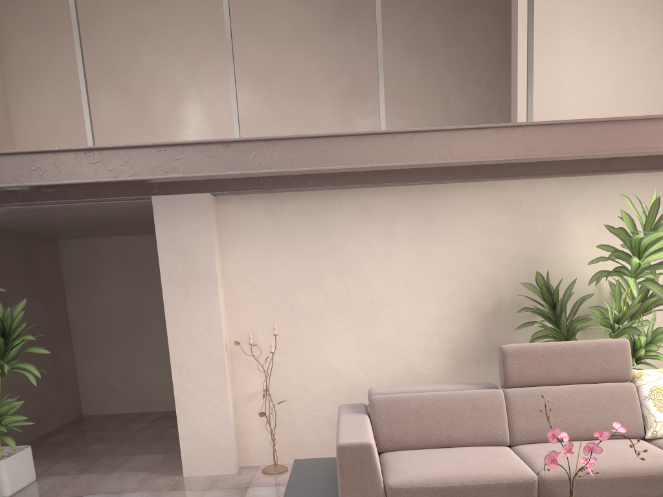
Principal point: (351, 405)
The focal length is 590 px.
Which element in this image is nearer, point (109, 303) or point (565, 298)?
point (565, 298)

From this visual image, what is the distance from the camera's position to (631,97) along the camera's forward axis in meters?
4.18

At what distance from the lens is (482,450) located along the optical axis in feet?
10.9

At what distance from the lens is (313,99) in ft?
18.9

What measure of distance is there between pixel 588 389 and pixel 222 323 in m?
2.50

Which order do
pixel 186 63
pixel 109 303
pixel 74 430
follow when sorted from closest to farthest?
pixel 186 63 < pixel 74 430 < pixel 109 303

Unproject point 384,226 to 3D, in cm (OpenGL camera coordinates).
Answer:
(24, 130, -426)

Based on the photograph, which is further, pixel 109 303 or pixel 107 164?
pixel 109 303

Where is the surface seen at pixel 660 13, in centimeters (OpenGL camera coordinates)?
(215, 272, -407)

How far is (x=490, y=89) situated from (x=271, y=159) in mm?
3334

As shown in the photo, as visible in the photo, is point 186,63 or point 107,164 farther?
point 186,63

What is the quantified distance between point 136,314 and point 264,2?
3435mm

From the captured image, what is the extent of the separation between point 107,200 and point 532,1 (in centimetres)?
301

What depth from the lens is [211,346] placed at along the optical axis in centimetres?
424

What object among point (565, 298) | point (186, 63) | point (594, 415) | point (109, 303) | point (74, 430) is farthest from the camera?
point (109, 303)

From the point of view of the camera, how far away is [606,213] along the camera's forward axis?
425cm

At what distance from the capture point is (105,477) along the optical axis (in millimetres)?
4527

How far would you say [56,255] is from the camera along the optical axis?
6536mm

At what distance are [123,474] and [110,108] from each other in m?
3.71

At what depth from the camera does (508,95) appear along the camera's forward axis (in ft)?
18.9

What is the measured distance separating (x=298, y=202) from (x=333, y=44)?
2.49 meters

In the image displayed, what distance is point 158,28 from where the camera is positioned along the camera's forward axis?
5630mm

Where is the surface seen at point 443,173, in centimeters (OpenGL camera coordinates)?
(65, 165, -417)
